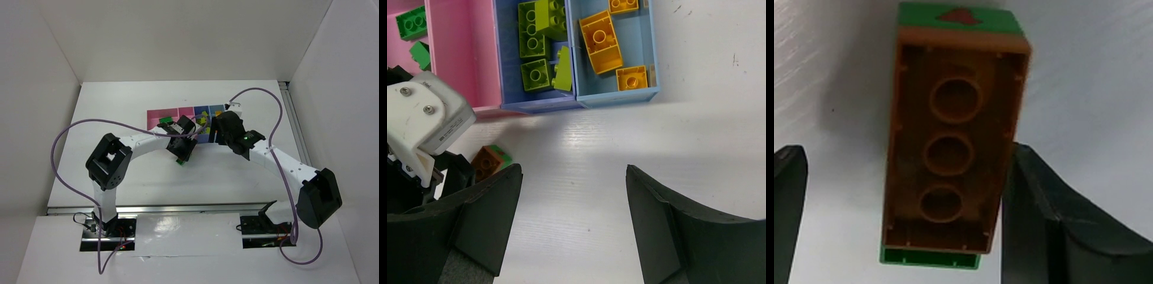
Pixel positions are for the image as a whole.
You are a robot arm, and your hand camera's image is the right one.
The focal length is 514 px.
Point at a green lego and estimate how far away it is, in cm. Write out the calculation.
Pixel: (929, 259)
Endpoints: (881, 254), (978, 264)
Size in the image = √((978 - 881)² + (264 - 254)²) = 98 px
Physical size ≈ 2.9 cm
Distance from the camera = focal length × physical size / size in the image = 514 × 2.9 / 98 = 15.2 cm
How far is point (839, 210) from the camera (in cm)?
18.0
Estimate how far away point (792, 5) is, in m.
0.15
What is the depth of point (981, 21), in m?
0.13
